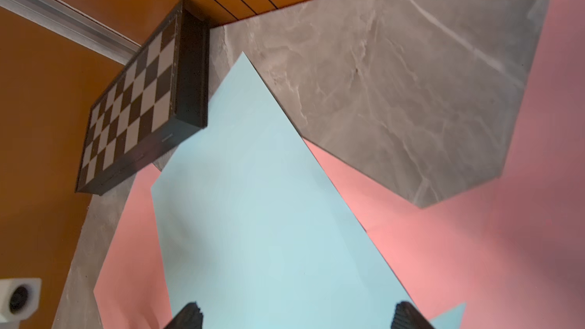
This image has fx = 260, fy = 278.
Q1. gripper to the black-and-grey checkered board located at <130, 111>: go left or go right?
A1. left

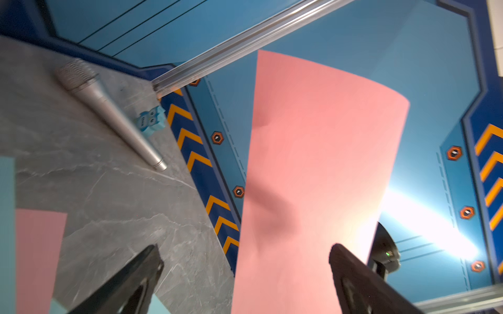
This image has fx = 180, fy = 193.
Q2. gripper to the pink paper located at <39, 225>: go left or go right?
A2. left

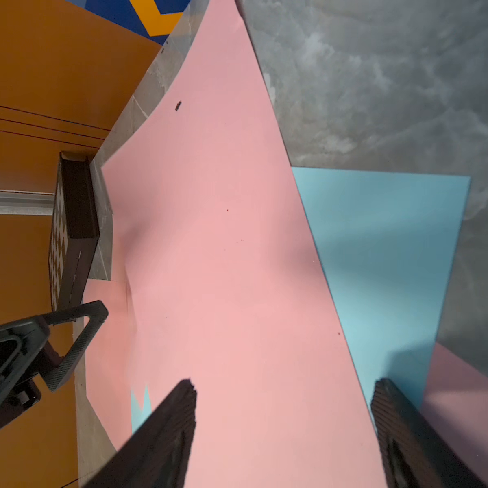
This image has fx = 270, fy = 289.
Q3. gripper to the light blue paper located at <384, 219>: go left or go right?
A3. right

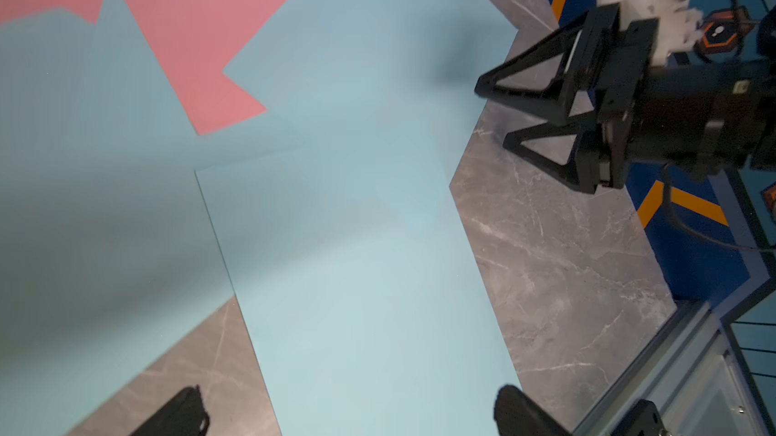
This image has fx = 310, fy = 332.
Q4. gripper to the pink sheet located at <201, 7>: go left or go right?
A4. left

